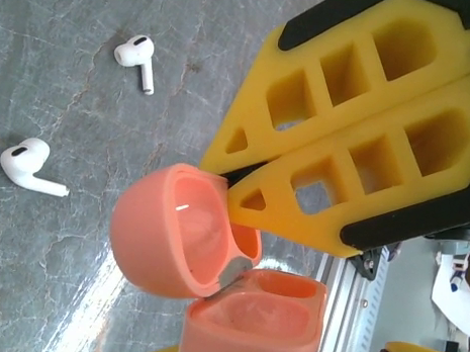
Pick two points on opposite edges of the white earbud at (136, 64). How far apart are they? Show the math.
True size ≈ 1.9 cm
Edges: (119, 64), (150, 65)
Apparent size = √((150 - 119)² + (65 - 64)²) = 31 px
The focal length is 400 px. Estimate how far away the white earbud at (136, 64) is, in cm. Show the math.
Distance from the camera = focal length · true size / apparent size = 400 · 1.9 / 31 = 24.5 cm
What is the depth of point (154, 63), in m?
0.253
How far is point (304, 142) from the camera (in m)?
0.081
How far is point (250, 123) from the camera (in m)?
0.086
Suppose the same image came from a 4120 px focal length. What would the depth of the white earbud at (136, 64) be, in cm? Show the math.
Distance from the camera = focal length · true size / apparent size = 4120 · 1.9 / 31 = 252.5 cm
